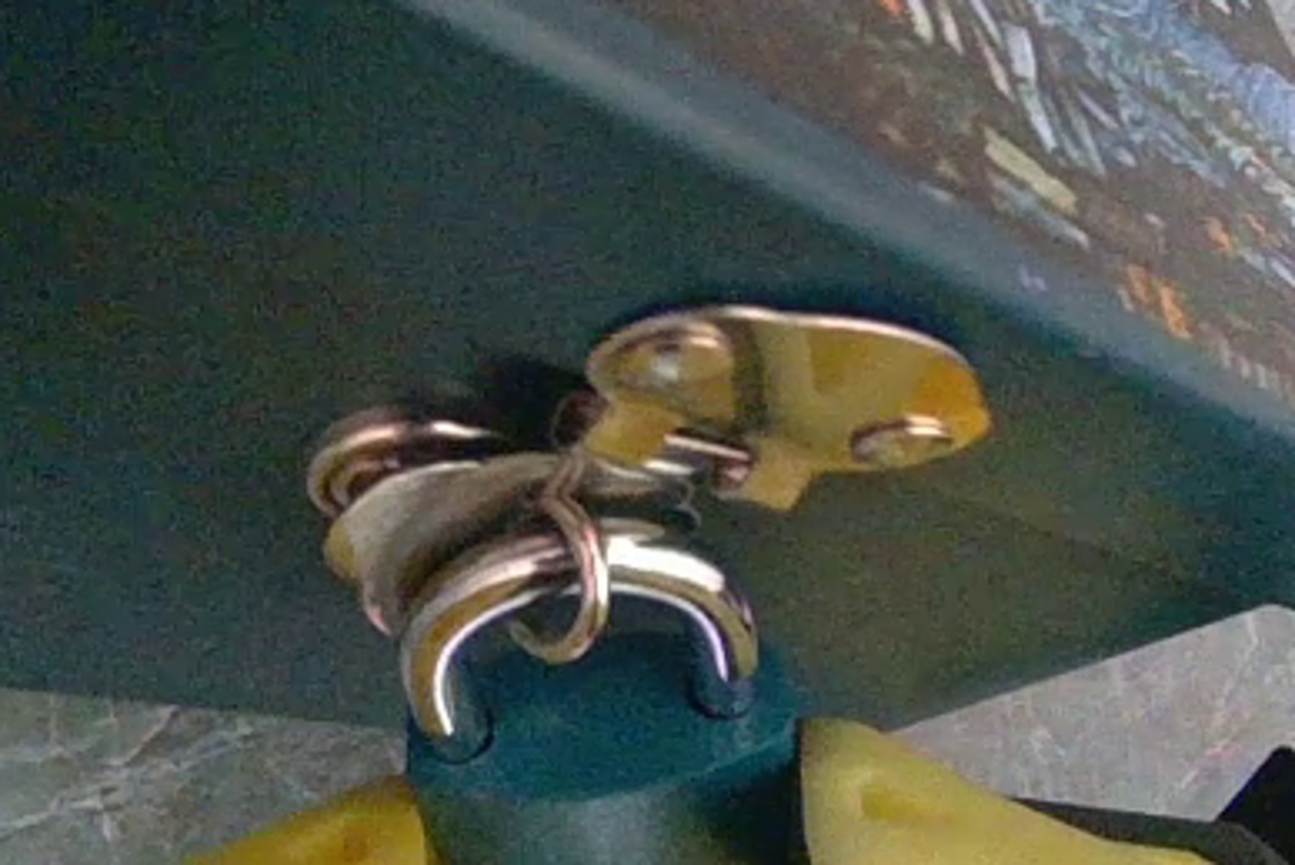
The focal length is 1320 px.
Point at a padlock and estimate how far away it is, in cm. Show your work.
Position in the image: (605, 796)
Edges: (407, 750), (797, 729)
Apparent span = sqrt((797 - 407)^2 + (750 - 729)^2) = 391 px
Actual span ≈ 2.5 cm
Distance from the camera = focal length * actual span / apparent span = 1320 * 2.5 / 391 = 8.4 cm
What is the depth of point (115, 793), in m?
0.148
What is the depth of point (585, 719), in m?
0.083
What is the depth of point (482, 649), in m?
0.084
